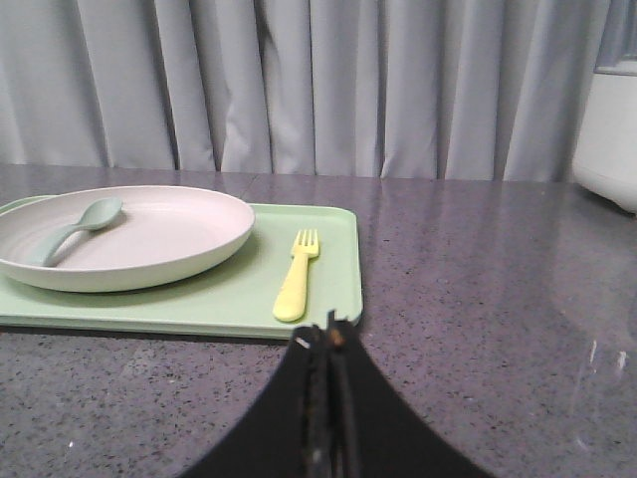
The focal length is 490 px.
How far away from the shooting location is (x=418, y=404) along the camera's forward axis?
26.2cm

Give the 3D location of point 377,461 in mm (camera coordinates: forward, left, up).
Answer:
(63, -8, -30)

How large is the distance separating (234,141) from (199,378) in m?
0.535

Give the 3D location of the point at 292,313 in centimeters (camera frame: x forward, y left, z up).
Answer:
(33.6, 1.6, -5.9)

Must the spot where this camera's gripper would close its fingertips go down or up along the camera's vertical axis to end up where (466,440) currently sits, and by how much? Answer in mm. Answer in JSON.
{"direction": "down", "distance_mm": 71}

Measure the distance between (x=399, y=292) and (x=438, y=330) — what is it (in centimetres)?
5.8

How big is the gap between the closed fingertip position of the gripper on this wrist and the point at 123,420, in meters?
0.176

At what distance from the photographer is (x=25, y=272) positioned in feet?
1.130

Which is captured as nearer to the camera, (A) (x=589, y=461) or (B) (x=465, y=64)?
(A) (x=589, y=461)

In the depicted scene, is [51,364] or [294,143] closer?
[51,364]

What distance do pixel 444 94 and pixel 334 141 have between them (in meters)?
0.173

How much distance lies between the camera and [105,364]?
291 mm

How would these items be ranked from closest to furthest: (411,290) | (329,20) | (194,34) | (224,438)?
(224,438) → (411,290) → (329,20) → (194,34)

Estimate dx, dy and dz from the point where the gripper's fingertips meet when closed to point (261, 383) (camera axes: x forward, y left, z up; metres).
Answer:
(0.159, 0.033, -0.056)

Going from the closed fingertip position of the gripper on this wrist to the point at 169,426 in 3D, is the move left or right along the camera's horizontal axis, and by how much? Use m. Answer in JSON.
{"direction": "left", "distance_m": 0.075}

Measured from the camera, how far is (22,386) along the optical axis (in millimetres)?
269

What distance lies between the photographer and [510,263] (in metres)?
0.447

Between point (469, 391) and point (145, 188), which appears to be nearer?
point (469, 391)

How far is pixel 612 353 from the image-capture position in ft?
1.027

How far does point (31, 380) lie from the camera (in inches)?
10.82

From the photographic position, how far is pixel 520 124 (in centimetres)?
71.3

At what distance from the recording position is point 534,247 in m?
0.486

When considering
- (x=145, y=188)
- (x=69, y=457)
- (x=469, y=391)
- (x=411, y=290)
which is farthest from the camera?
(x=145, y=188)

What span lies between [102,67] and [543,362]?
0.695m

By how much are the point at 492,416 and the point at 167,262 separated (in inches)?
9.12

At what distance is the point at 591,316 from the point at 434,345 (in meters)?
0.130

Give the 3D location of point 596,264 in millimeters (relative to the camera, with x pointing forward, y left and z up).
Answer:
(448, -255, -34)
